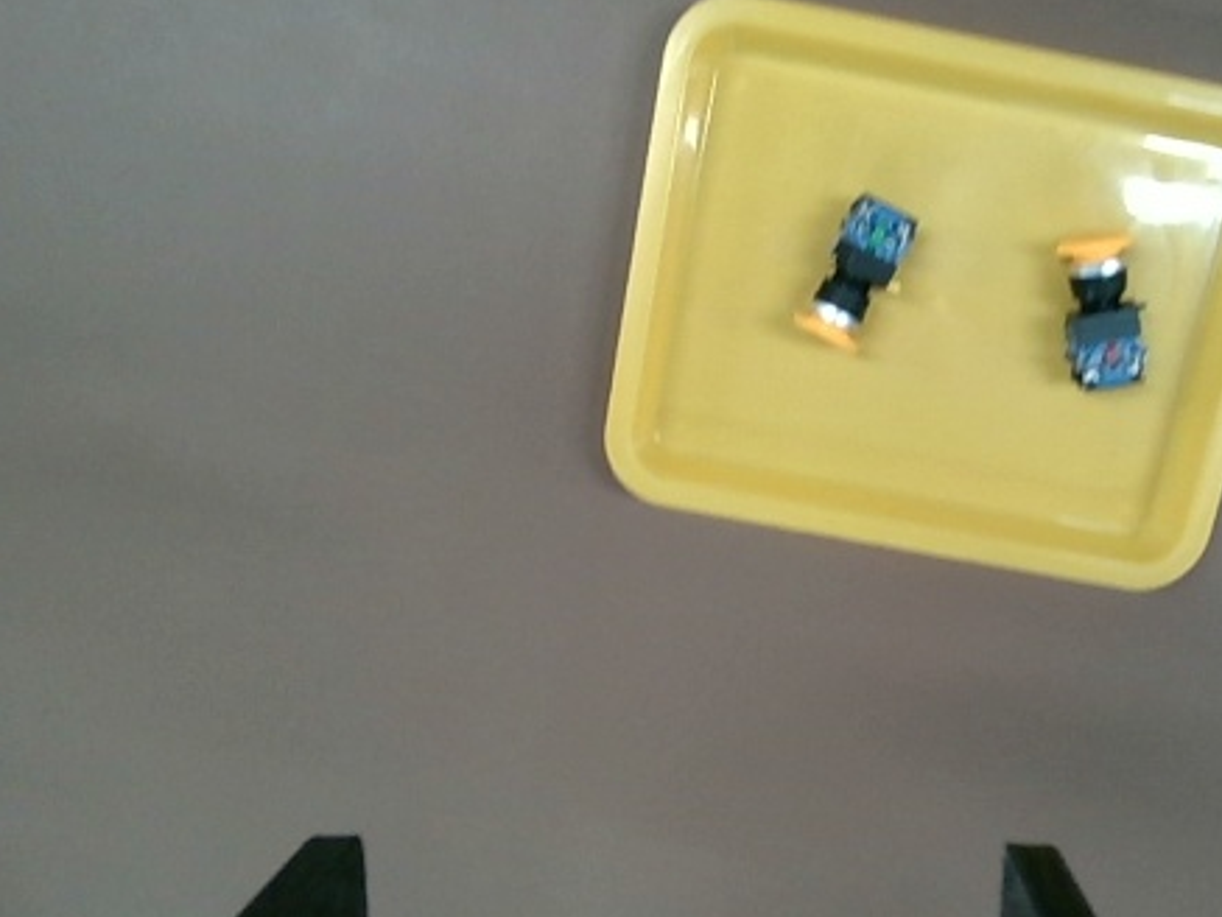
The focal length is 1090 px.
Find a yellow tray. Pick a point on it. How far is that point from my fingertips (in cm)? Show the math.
Where the fingertips would meet: at (693, 868), depth ~ 16.4 cm
Yellow tray: at (946, 440), depth ~ 60.7 cm
Forward = object depth - fingertip depth = 60.7 - 16.4 = 44.3 cm
Right of the fingertips ~ 11.2 cm
Down from the fingertips ~ -7.9 cm
Distance = sqrt(forward**2 + right**2 + down**2) = sqrt(44.3**2 + 11.2**2 + (-7.9)**2) = 46.4 cm
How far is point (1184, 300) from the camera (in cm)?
58.9
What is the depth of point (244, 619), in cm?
63.1
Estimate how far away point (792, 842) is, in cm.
65.6
